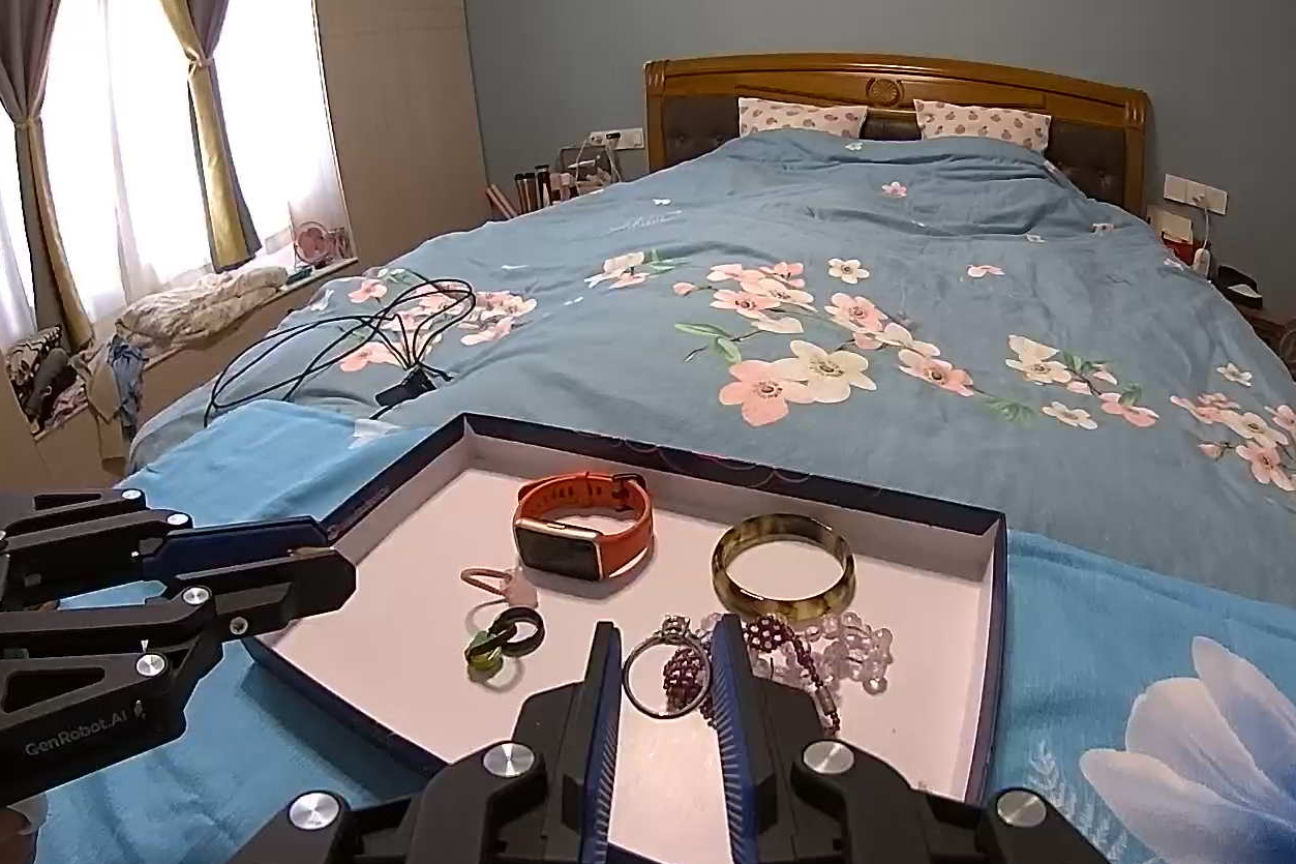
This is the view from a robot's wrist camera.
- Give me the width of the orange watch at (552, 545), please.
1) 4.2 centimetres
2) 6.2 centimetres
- 2) 6.2 centimetres
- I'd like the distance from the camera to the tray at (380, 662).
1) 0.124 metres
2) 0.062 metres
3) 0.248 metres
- 3) 0.248 metres
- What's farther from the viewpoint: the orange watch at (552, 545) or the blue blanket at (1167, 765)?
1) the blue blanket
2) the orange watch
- 2) the orange watch
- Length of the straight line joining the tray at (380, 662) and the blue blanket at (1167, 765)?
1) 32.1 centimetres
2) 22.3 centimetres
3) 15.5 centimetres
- 1) 32.1 centimetres
